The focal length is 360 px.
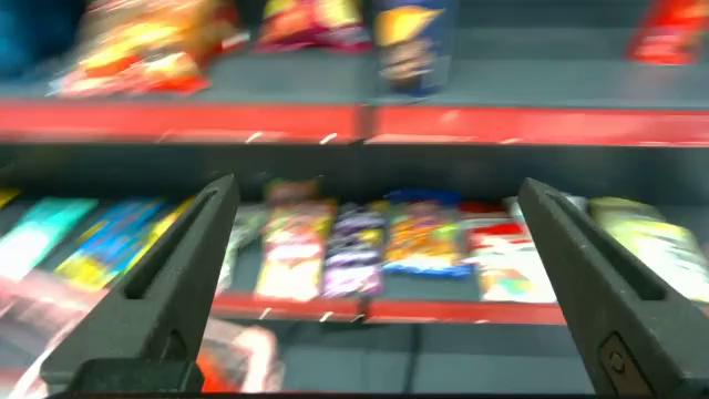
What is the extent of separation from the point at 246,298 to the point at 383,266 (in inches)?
11.10

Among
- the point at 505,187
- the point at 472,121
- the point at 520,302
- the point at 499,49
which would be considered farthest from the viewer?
the point at 505,187

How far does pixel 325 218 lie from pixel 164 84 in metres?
0.431

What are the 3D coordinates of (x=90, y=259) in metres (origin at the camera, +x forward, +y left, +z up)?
(0.765, 0.573, -0.113)

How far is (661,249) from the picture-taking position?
75.8cm

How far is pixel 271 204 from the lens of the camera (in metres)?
0.873

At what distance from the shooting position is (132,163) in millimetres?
885

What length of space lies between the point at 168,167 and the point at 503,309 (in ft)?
2.722

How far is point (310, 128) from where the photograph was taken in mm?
441

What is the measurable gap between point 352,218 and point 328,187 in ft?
0.427

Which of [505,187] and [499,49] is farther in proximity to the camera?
[505,187]

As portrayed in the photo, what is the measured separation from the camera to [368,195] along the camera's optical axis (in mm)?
922

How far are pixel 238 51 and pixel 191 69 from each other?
0.374 ft

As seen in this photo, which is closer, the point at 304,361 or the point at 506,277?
the point at 506,277

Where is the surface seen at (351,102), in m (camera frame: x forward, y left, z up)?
(0.421, 0.005, 0.123)

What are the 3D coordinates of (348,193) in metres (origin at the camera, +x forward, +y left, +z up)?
(0.921, 0.020, 0.035)

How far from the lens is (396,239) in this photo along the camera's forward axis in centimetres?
76.4

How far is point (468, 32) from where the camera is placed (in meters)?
0.601

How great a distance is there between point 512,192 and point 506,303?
311mm

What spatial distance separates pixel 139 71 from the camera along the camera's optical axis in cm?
46.1

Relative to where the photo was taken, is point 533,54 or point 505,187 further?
point 505,187

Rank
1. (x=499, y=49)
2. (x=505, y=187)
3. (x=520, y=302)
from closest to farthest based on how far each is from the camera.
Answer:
(x=499, y=49)
(x=520, y=302)
(x=505, y=187)

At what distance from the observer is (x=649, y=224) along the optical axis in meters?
0.812
